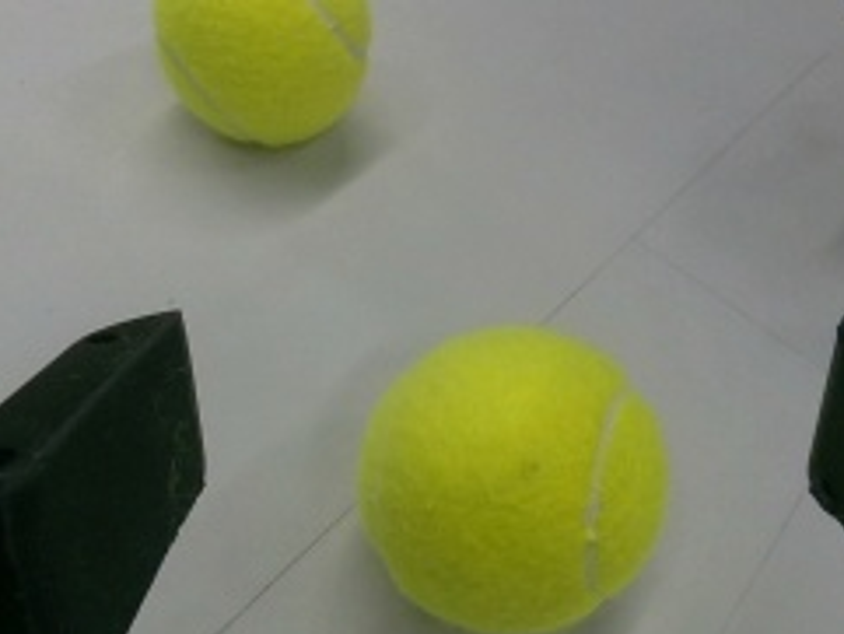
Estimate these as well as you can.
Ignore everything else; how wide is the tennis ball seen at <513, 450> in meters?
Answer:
Looks like 0.06 meters.
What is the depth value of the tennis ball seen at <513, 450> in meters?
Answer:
0.14 meters from the camera.
